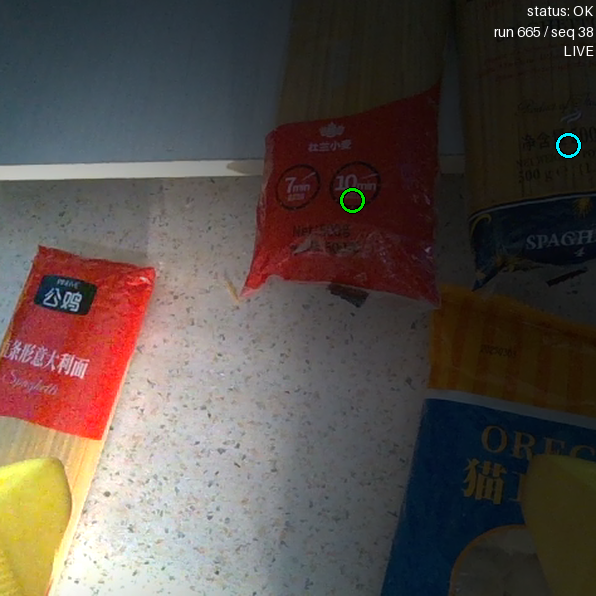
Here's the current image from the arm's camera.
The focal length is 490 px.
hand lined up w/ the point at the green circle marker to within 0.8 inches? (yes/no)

No

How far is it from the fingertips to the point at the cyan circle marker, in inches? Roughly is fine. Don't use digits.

Seven inches

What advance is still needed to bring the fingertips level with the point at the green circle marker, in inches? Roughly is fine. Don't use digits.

Five inches

